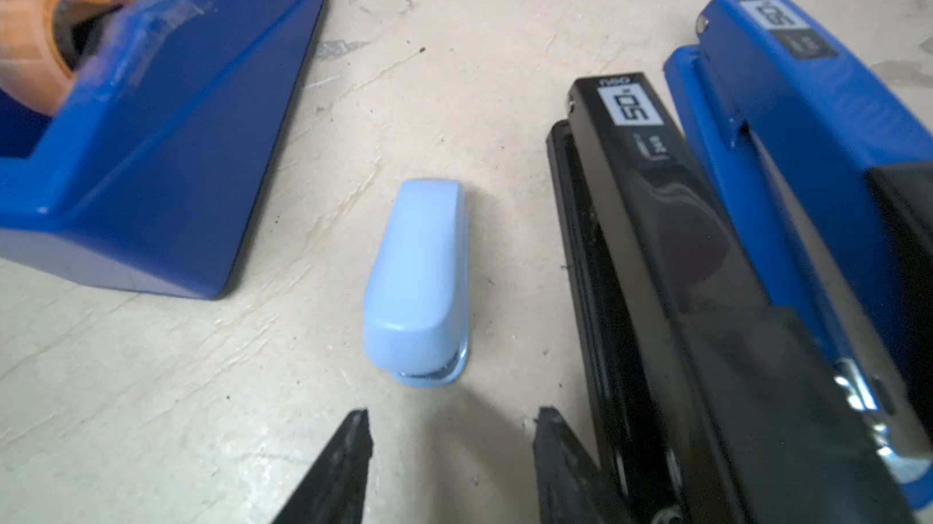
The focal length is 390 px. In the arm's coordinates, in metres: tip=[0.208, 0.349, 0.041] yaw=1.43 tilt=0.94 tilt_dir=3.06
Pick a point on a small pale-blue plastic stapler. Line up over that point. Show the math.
Small pale-blue plastic stapler: at (421, 268)
Going straight down, the gripper lands at: (456, 434)
Error right in the image ≈ -0.006 m
Error up in the image ≈ 0.037 m
Image right, in the arm's axes = (cos(yaw), sin(yaw)) = (cos(1.43), sin(1.43)) = (0.140, 0.990)
Image up, in the arm's axes = (-sin(yaw), cos(yaw)) = (-0.990, 0.140)
Move = error right * image right + error up * image up = -0.006 * (0.140, 0.990) + 0.037 * (-0.990, 0.140) = (-0.037, -0.001) m
Goal = tip + move = (0.208, 0.349) + (-0.037, -0.001) = (0.171, 0.348) m
Distance to move = sqrt((-0.037)^2 + (-0.001)^2) = 0.037 m
Lined up to begin with (within 0.02 m)? 0.037 >= 0.02, so no
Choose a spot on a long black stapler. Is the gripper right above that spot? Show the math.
Long black stapler: at (659, 209)
Going straight down, the gripper lands at: (456, 434)
Error right in the image ≈ 0.055 m
Error up in the image ≈ 0.048 m
Image right, in the arm's axes = (cos(yaw), sin(yaw)) = (cos(1.43), sin(1.43)) = (0.140, 0.990)
Image up, in the arm's axes = (-sin(yaw), cos(yaw)) = (-0.990, 0.140)
Move = error right * image right + error up * image up = 0.055 * (0.140, 0.990) + 0.048 * (-0.990, 0.140) = (-0.040, 0.061) m
Goal = tip + move = (0.208, 0.349) + (-0.040, 0.061) = (0.168, 0.410) m
Distance to move = sqrt((-0.040)^2 + 0.061^2) = 0.073 m
Lined up (within 0.02 m)? 0.073 >= 0.02, so no
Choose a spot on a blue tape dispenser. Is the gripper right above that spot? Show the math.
Blue tape dispenser: at (159, 144)
Going straight down, the gripper lands at: (456, 434)
Error right in the image ≈ -0.079 m
Error up in the image ≈ 0.069 m
Image right, in the arm's axes = (cos(yaw), sin(yaw)) = (cos(1.43), sin(1.43)) = (0.140, 0.990)
Image up, in the arm's axes = (-sin(yaw), cos(yaw)) = (-0.990, 0.140)
Move = error right * image right + error up * image up = -0.079 * (0.140, 0.990) + 0.069 * (-0.990, 0.140) = (-0.079, -0.069) m
Goal = tip + move = (0.208, 0.349) + (-0.079, -0.069) = (0.129, 0.280) m
Distance to move = sqrt((-0.079)^2 + (-0.069)^2) = 0.105 m
Lined up (within 0.02 m)? 0.105 >= 0.02, so no
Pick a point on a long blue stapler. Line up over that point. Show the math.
Long blue stapler: at (803, 113)
Going straight down, the gripper lands at: (456, 434)
Error right in the image ≈ 0.100 m
Error up in the image ≈ 0.074 m
Image right, in the arm's axes = (cos(yaw), sin(yaw)) = (cos(1.43), sin(1.43)) = (0.140, 0.990)
Image up, in the arm's axes = (-sin(yaw), cos(yaw)) = (-0.990, 0.140)
Move = error right * image right + error up * image up = 0.100 * (0.140, 0.990) + 0.074 * (-0.990, 0.140) = (-0.059, 0.109) m
Goal = tip + move = (0.208, 0.349) + (-0.059, 0.109) = (0.149, 0.458) m
Distance to move = sqrt((-0.059)^2 + 0.109^2) = 0.124 m
Lined up to begin with (within 0.02 m)? 0.124 >= 0.02, so no
